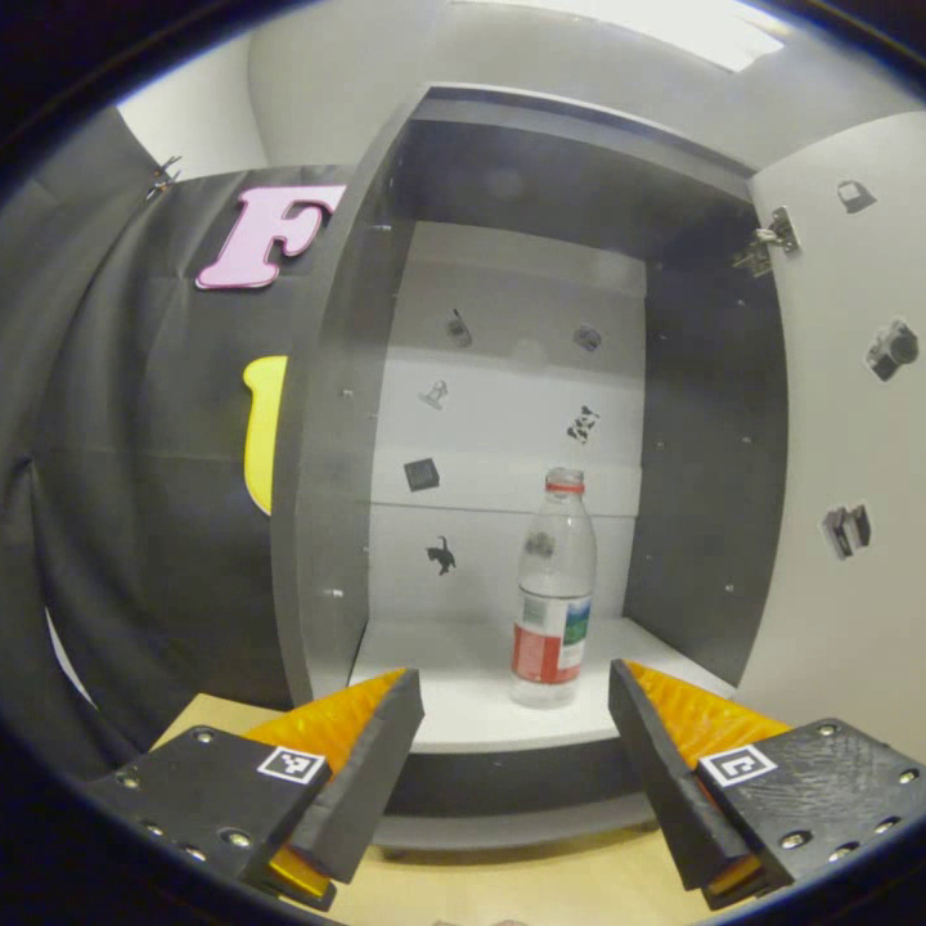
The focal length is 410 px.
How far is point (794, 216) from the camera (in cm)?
25.0
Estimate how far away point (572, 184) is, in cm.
37.6
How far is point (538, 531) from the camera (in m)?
0.31
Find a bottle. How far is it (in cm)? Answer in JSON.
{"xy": [561, 548], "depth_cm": 29.4}
